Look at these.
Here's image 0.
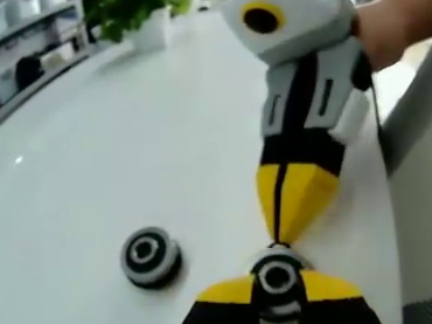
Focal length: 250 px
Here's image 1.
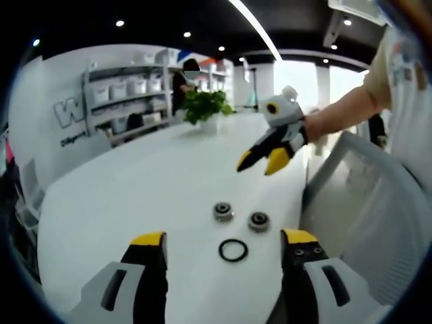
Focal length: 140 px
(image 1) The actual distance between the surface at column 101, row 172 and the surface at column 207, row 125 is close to 71.0 cm.
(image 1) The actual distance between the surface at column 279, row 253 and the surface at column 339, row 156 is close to 24.6 cm.
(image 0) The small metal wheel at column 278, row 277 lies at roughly 12.3 cm from the camera.
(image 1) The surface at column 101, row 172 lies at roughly 52.1 cm from the camera.
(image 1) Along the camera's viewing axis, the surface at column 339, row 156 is 24.2 cm out.
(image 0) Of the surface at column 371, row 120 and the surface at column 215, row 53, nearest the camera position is the surface at column 371, row 120.
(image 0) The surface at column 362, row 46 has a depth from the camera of 11.9 cm.
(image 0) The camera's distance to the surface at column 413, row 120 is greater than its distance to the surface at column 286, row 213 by 4.7 cm.
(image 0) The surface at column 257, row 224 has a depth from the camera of 17.2 cm.
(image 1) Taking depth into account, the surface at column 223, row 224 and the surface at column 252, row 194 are 11.8 cm apart.
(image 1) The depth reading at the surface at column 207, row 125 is 93.1 cm.
